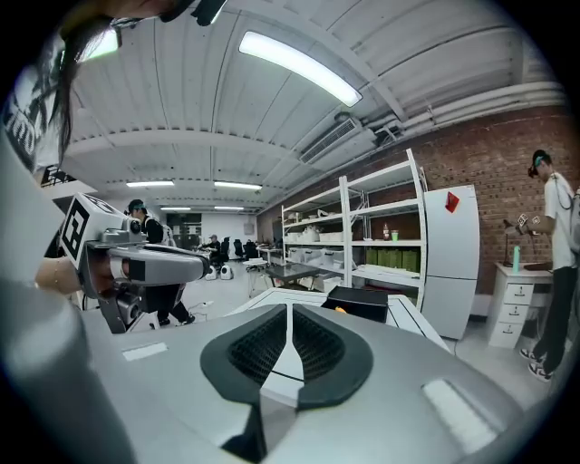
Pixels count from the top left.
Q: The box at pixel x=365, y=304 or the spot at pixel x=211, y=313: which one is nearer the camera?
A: box at pixel x=365, y=304
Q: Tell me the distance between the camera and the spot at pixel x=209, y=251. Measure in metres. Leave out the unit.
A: 4.08
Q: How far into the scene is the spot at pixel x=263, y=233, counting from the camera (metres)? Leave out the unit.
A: 6.01
